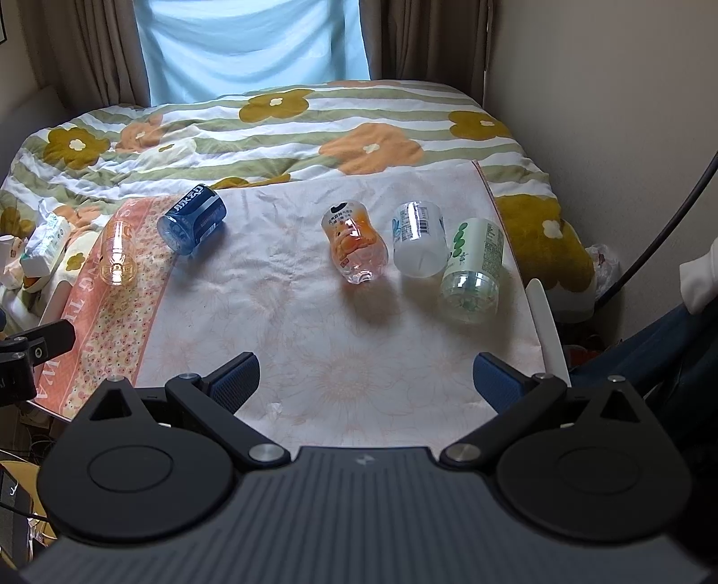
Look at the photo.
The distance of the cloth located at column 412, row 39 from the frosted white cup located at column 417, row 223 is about 1283 mm.
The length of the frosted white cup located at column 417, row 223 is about 88 mm.
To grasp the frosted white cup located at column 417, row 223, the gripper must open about 56 mm.
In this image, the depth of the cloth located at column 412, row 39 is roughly 1182 mm.
